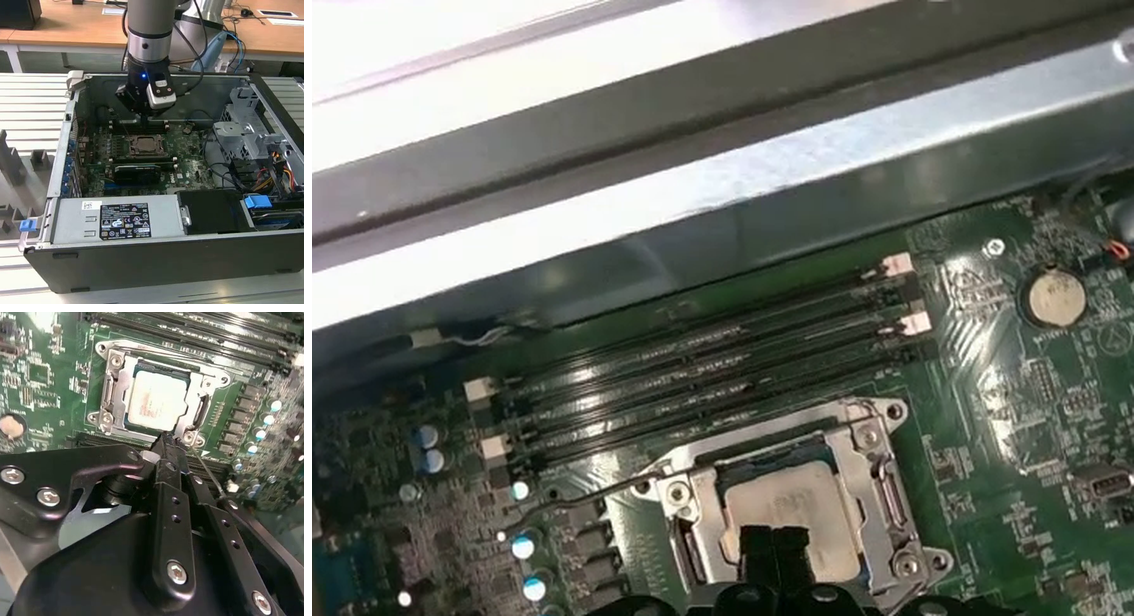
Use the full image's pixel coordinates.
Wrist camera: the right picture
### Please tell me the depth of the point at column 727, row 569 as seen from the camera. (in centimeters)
about 21 centimeters

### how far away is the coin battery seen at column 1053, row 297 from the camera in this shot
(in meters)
about 0.21 meters

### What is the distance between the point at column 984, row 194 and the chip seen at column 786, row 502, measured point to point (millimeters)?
about 125 millimeters

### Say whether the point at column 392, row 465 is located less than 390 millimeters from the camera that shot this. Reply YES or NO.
YES

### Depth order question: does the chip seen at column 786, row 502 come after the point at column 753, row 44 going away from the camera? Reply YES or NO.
YES

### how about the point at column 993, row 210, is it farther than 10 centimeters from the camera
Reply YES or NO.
YES

